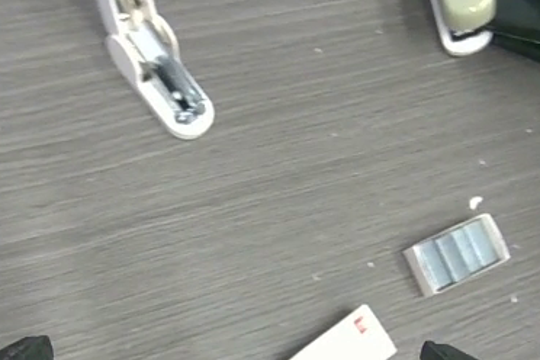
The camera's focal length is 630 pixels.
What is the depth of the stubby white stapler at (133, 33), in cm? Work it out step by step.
True size ≈ 3.2 cm
Opposite edges: (107, 45), (164, 20)
Size in the image = √((164 − 107)² + (45 − 20)²) = 62 px
Distance = focal length × true size / size in the image = 630 × 3.2 / 62 = 32.5 cm
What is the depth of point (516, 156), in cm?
39.4
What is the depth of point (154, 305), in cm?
31.9
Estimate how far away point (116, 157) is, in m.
0.33
